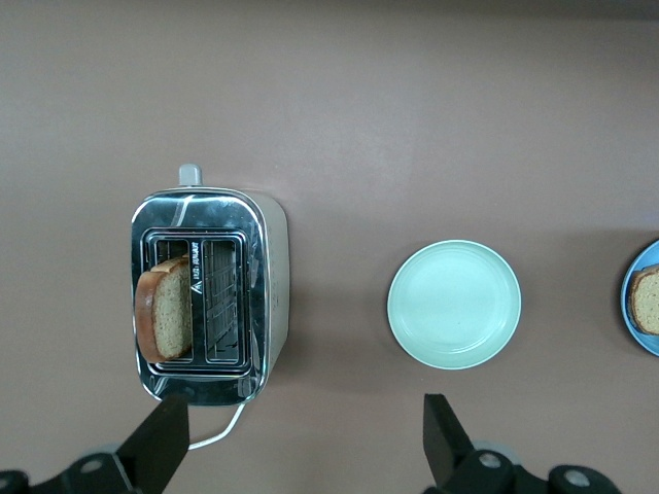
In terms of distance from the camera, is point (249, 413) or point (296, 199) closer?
point (296, 199)

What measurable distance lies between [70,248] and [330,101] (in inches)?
18.31

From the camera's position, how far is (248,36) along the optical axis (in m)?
0.579

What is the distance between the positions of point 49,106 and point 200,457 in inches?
23.73

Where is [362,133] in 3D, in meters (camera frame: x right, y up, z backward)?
(0.045, 0.175, -0.590)

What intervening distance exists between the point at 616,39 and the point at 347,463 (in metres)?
0.757

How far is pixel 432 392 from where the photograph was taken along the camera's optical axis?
2.075ft

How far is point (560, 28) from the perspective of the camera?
56.4cm

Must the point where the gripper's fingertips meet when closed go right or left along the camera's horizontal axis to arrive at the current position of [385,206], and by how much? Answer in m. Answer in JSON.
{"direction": "right", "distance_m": 0.090}

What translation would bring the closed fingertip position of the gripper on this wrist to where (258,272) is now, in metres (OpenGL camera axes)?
(-0.070, 0.040, -0.271)

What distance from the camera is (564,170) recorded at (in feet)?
1.925

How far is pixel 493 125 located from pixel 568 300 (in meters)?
0.291

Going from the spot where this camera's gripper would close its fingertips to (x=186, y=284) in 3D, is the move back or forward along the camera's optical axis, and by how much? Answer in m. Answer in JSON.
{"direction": "forward", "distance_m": 0.299}

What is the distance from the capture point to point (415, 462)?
64.7 centimetres

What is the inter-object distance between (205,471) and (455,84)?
0.730m

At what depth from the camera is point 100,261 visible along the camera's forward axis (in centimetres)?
62.6

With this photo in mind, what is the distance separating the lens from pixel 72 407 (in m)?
0.655

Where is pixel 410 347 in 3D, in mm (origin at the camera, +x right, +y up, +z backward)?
(118, -146, -606)

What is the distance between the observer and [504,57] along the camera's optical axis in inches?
22.49

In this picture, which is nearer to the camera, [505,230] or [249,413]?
[505,230]

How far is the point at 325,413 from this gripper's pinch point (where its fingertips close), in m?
0.518

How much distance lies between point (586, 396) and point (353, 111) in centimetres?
57.3

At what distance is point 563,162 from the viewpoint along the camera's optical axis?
0.585 metres

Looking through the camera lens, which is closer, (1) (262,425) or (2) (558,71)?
(2) (558,71)

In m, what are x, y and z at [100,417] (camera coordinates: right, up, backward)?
(-0.385, -0.275, -0.655)
